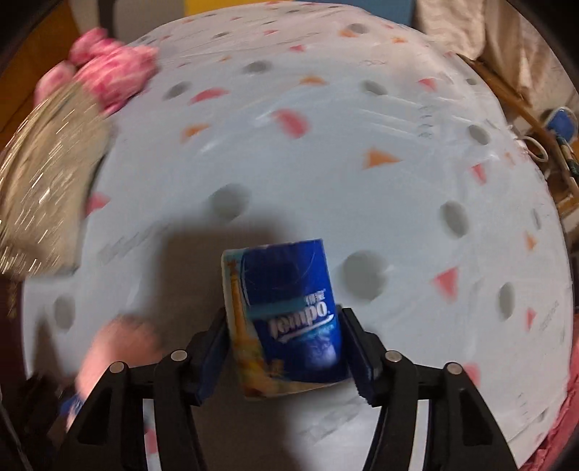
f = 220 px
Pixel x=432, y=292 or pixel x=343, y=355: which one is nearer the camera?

Pixel x=343, y=355.

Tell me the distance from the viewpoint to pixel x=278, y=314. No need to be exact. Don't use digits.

Nine centimetres.

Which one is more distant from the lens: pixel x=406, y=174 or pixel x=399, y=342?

Pixel x=406, y=174.

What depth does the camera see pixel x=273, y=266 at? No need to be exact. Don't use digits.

Ten centimetres.

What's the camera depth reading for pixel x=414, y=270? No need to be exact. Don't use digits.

Twelve centimetres.

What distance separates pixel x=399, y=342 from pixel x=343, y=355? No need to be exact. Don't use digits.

Five centimetres.

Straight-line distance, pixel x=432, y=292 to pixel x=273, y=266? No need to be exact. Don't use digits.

Ten centimetres.

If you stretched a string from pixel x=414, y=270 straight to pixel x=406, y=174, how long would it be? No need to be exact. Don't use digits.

Eight centimetres.

